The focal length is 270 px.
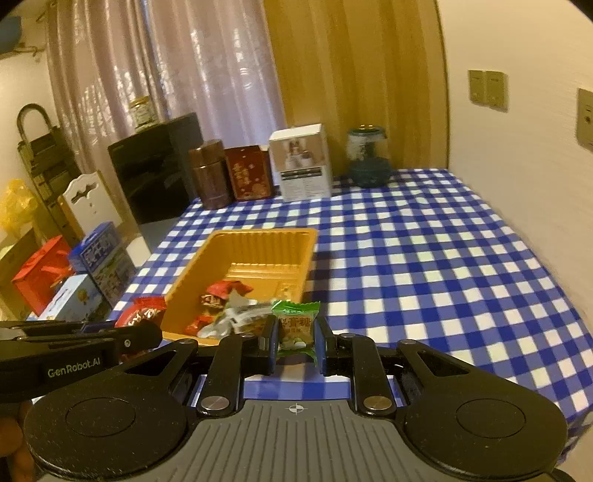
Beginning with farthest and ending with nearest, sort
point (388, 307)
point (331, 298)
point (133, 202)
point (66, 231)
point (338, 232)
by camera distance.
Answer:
point (66, 231) → point (133, 202) → point (338, 232) → point (331, 298) → point (388, 307)

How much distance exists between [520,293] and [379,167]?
1.608ft

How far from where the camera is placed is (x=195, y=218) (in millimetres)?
765

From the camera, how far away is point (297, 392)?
0.308 meters

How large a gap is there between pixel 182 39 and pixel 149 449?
1916 mm

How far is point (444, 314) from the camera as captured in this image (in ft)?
1.164

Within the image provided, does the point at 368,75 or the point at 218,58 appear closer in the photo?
the point at 368,75

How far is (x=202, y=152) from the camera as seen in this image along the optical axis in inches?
28.09

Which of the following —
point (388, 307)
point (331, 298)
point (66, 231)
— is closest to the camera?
point (388, 307)

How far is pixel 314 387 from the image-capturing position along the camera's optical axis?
0.308m

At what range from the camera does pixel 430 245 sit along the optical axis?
49.0cm

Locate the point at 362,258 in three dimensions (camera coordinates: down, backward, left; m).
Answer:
(0.003, -0.498, -0.124)

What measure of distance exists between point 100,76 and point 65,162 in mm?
799

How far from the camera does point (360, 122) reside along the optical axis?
73.5 centimetres

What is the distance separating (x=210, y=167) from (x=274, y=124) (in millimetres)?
948

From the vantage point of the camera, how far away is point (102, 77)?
1.272 meters

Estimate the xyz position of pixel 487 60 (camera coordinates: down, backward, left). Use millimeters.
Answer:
(-444, -391, -437)

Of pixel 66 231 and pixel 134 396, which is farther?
pixel 66 231

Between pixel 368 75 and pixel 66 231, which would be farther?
pixel 66 231

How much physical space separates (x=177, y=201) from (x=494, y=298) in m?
1.055

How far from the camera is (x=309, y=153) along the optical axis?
0.664m

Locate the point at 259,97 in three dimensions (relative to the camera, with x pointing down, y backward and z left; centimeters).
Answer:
(-93.0, -142.3, 20.9)

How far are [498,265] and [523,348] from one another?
18.5 cm
